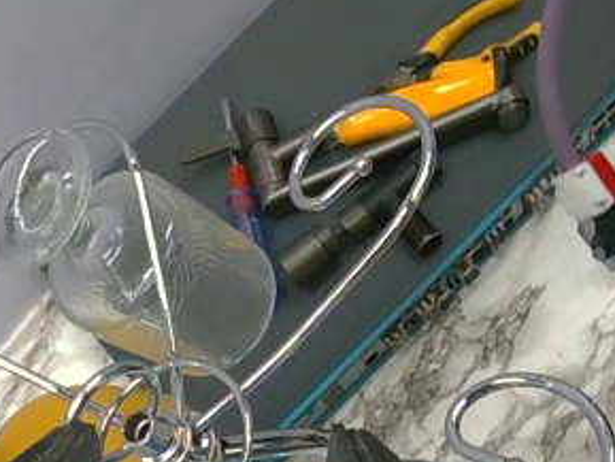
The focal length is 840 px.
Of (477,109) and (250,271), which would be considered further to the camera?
(477,109)

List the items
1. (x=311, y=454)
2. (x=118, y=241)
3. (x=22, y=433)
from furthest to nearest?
(x=311, y=454)
(x=22, y=433)
(x=118, y=241)

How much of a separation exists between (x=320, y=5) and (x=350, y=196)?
191mm

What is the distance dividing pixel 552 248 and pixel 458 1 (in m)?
0.205

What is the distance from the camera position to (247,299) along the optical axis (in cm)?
35.7

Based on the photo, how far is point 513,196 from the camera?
57.1cm

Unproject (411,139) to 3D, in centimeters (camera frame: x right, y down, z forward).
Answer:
(7.0, -6.1, 59.0)

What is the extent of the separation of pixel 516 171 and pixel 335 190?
0.400ft

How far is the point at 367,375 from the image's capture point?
0.583 m

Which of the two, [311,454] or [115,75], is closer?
[311,454]

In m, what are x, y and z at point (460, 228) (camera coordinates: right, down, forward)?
(0.101, 0.000, 0.570)

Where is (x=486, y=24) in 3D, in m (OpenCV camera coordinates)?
(0.129, -0.148, 0.641)

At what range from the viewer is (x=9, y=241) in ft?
0.963

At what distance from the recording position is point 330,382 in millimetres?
550

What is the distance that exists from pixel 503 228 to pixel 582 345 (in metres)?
0.094

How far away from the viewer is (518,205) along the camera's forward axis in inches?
22.94

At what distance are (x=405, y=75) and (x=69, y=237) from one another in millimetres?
395

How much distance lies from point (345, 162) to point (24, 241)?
1.106 ft

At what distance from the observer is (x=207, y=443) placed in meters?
0.255

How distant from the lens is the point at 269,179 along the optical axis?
24.32 inches

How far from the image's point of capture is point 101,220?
0.294 metres

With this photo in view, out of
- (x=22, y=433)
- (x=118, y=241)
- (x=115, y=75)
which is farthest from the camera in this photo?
(x=115, y=75)

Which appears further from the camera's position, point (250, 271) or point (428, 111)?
point (428, 111)
